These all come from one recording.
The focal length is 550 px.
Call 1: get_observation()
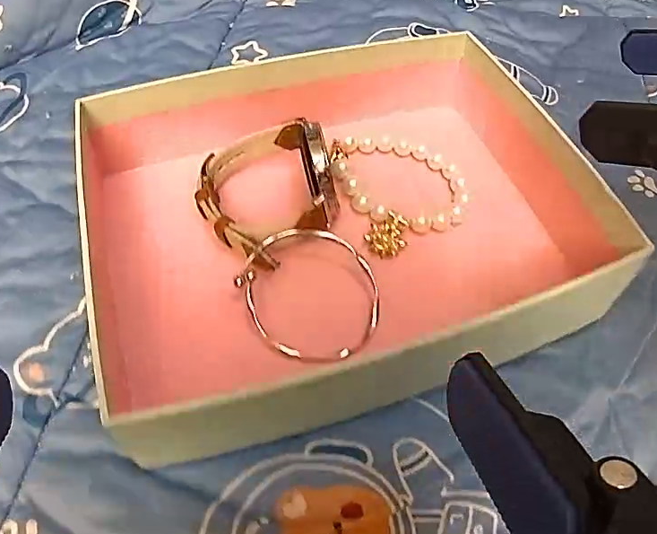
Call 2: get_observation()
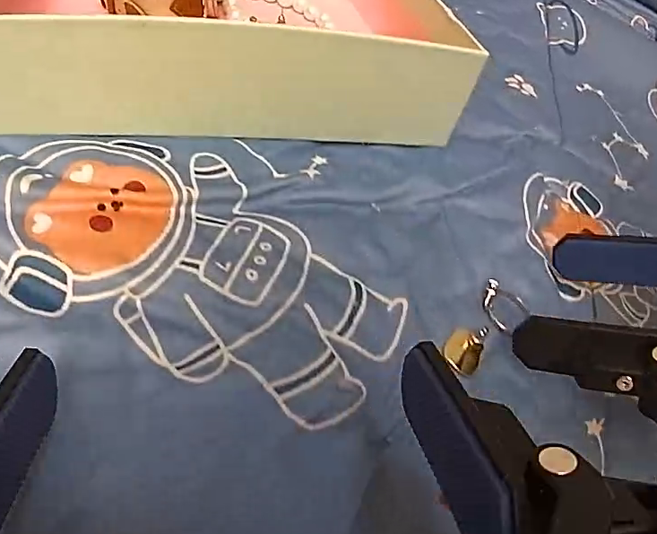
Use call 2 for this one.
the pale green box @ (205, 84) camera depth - 17.9 cm
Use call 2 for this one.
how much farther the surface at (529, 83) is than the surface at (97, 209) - 15.2 cm
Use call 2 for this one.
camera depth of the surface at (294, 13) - 28.5 cm
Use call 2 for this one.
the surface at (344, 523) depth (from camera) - 12.3 cm
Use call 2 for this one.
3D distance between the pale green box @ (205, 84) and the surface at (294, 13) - 13.4 cm
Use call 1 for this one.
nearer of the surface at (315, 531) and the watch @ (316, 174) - the surface at (315, 531)
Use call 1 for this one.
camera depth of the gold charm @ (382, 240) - 24.0 cm
